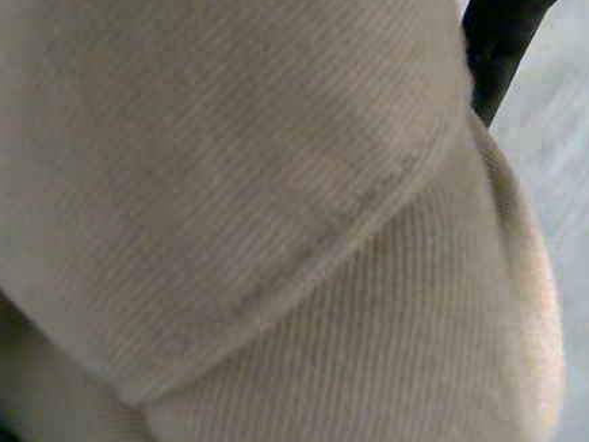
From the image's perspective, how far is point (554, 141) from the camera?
0.54m

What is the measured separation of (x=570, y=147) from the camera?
0.54m

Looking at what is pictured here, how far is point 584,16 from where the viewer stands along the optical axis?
0.55m

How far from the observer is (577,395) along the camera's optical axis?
508 mm

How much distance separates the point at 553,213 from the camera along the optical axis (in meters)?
0.53

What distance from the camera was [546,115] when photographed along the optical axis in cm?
53.7

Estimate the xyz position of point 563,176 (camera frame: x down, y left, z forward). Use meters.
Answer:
(-0.043, -0.259, 0.531)

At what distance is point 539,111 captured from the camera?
53.7cm

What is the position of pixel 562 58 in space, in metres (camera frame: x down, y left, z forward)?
(-0.162, -0.267, 0.546)

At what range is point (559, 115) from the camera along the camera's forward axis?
0.54 meters

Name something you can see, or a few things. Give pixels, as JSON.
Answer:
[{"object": "beige cloth", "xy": [234, 229]}]

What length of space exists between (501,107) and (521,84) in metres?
0.03
